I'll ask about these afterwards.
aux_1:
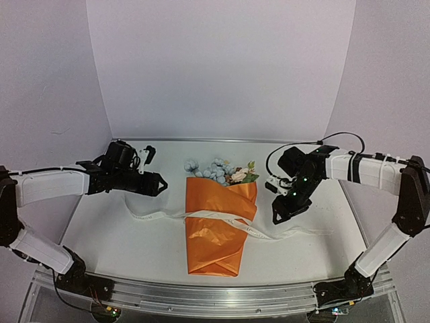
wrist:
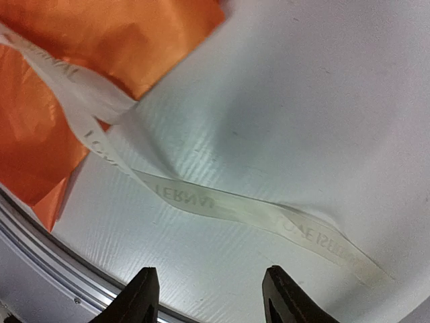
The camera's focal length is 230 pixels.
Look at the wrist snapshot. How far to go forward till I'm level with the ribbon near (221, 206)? 85mm.
